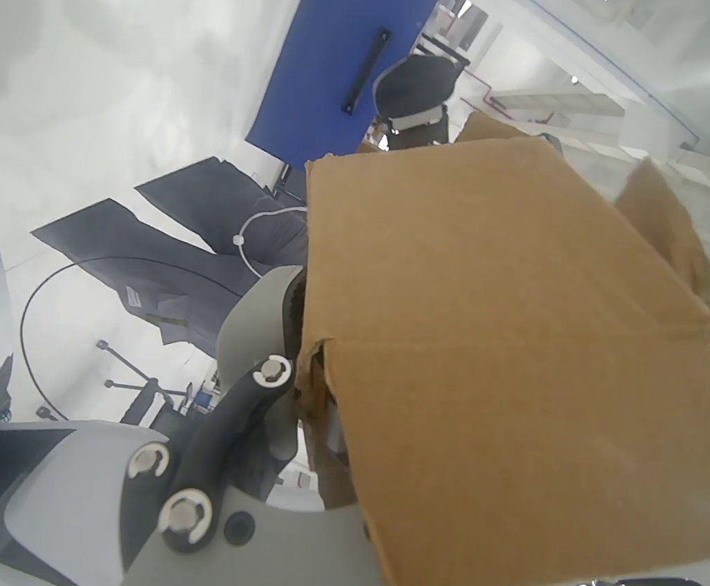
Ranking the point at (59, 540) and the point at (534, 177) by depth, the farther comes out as the point at (59, 540).
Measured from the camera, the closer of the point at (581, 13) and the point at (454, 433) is the point at (454, 433).
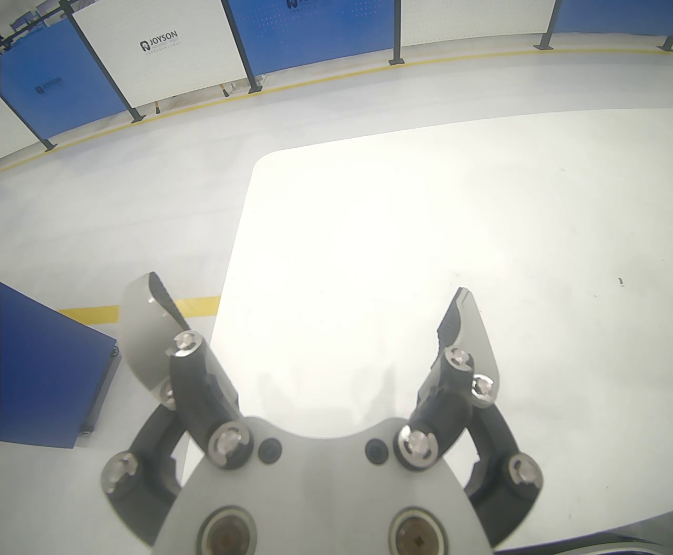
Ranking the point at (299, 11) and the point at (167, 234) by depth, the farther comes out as the point at (299, 11).
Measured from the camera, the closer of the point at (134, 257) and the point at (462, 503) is the point at (462, 503).
